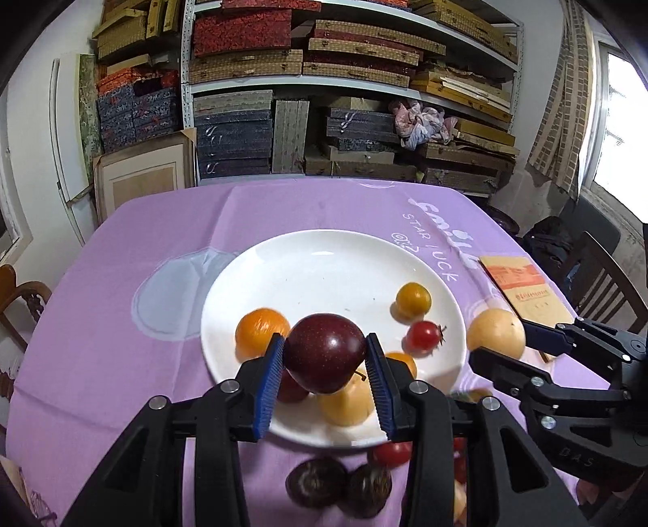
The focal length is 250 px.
The z-distance from the camera to point (357, 108) is 103.3 cm.
Looking through the camera, point (446, 322) is about 23.3 cm away.
The distance from point (327, 211) to point (357, 108) is 94.2 cm.
In this image, point (259, 101) is behind point (327, 211) by roughly 49.1 cm.
The distance from the camera to point (156, 99) is 80.1 cm.
